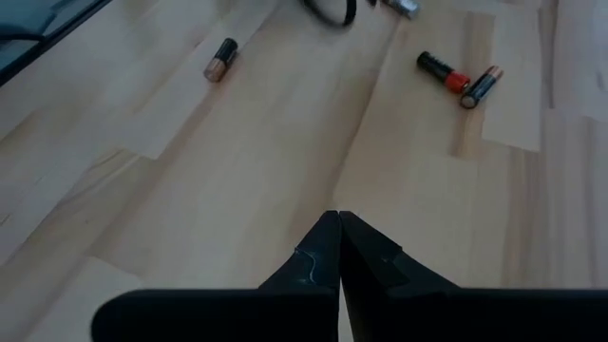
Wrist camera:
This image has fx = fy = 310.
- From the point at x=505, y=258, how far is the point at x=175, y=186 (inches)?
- 8.9 in
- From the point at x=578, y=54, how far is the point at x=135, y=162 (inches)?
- 15.9 in
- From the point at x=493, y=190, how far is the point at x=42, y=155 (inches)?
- 13.7 in
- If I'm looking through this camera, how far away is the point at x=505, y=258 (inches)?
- 7.4 in
